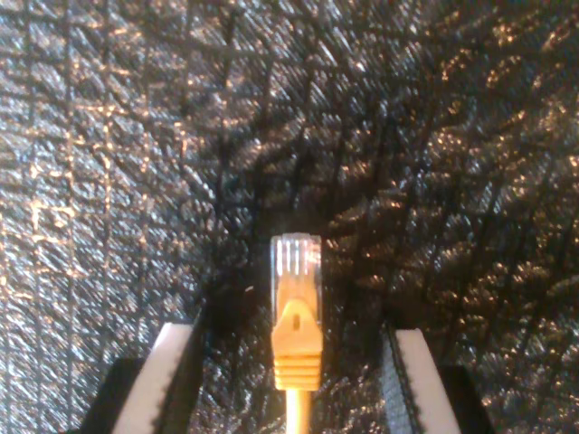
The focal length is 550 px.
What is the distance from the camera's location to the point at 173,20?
11.5 cm

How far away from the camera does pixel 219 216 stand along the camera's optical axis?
0.432 ft

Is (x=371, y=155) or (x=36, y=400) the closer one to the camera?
(x=371, y=155)

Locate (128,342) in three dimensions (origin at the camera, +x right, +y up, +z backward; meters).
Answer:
(-0.045, -0.034, -0.149)

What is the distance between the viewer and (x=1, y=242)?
14.1 cm

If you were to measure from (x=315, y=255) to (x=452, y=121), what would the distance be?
1.63 inches

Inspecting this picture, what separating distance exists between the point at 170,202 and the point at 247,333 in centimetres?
4.0

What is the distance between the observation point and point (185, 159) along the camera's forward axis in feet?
0.417

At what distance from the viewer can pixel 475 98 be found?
0.374ft

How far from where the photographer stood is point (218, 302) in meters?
0.141

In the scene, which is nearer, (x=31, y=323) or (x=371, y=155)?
(x=371, y=155)

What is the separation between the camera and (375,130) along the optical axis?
0.391 feet

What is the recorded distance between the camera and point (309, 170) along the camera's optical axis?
0.125 m

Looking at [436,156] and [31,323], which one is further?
[31,323]

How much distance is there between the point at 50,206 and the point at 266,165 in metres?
0.055

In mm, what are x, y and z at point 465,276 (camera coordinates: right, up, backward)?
(40, -14, -130)

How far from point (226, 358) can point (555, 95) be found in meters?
0.101

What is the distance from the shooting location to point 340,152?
122 mm

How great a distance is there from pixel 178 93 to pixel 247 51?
18 millimetres

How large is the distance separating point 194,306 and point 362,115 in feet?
0.214

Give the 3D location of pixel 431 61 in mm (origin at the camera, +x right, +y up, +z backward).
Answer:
(27, 31, -112)
